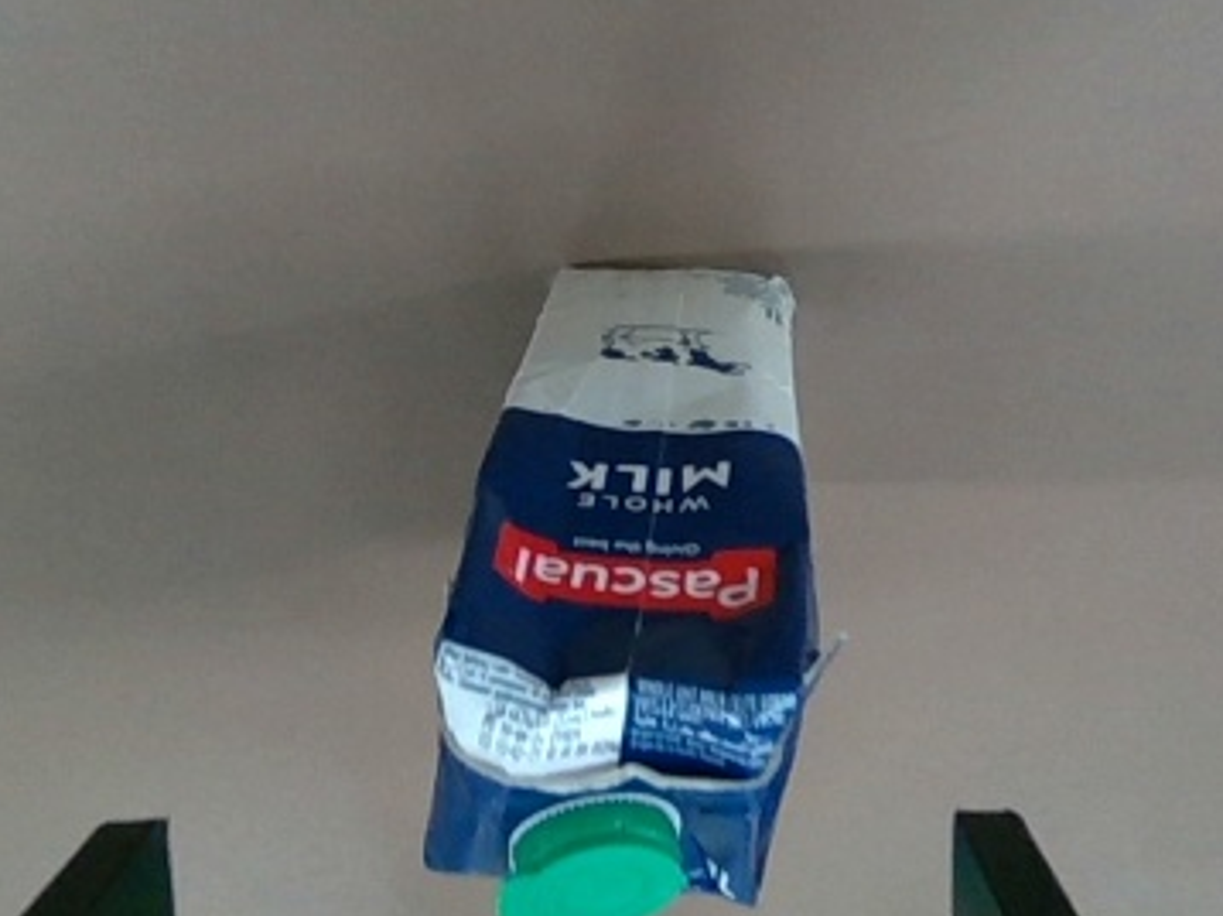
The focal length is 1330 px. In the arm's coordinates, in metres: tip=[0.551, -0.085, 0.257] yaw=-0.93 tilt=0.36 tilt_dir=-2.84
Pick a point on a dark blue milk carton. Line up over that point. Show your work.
Dark blue milk carton: at (630, 657)
Where the gripper would land: (713, 175)
Gap right in the picture ≈ 0.000 m
Gap up in the picture ≈ -0.027 m
Picture right, in the arm's axes = (cos(yaw), sin(yaw)) = (cos(-0.93), sin(-0.93)) = (0.598, -0.802)
Picture up, in the arm's axes = (-sin(yaw), cos(yaw)) = (0.802, 0.598)
Move = gap right × picture right + gap up × picture up = 0.000 × (0.598, -0.802) + (-0.027) × (0.802, 0.598) = (-0.022, -0.016) m
Goal = tip + move = (0.551, -0.085) + (-0.022, -0.016) = (0.529, -0.101) m
Distance to move = √((-0.022)² + (-0.016)²) = 0.027 m
Lined up before the move (within 0.02 m)? 0.027 ≥ 0.02, so no
